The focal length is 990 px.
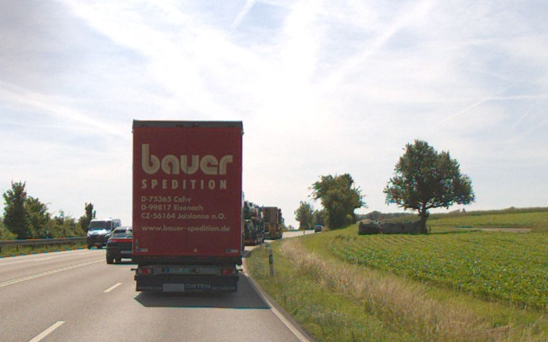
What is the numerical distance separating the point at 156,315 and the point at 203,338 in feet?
11.4

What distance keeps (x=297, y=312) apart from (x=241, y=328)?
308 centimetres

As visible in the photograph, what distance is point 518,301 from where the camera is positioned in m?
30.1

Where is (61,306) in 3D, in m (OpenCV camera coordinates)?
(-4.20, 2.56, 19.24)

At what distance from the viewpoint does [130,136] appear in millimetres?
22316

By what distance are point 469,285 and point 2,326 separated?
75.7ft

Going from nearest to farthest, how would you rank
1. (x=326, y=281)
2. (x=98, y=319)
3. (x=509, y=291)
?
(x=98, y=319), (x=326, y=281), (x=509, y=291)

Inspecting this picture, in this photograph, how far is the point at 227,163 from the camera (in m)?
22.5

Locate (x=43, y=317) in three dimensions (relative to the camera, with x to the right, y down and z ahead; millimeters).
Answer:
(-4037, 2433, 17008)

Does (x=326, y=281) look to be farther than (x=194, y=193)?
Yes

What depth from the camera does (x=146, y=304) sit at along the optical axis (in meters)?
20.3

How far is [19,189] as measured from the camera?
7340 centimetres

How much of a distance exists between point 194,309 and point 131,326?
3.64 meters

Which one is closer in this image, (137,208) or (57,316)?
(57,316)

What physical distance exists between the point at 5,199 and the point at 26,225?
2.91 meters

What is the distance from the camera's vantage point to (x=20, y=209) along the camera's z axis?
7292 centimetres

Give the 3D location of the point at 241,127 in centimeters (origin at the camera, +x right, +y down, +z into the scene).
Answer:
(-74, -95, 2256)

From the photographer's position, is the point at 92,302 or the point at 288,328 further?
the point at 92,302

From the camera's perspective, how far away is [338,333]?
49.0 ft

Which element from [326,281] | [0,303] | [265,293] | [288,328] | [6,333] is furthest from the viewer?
[326,281]

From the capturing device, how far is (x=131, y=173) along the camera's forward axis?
22.1 meters

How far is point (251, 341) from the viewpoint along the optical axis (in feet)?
44.6

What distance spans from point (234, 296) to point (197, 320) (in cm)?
630
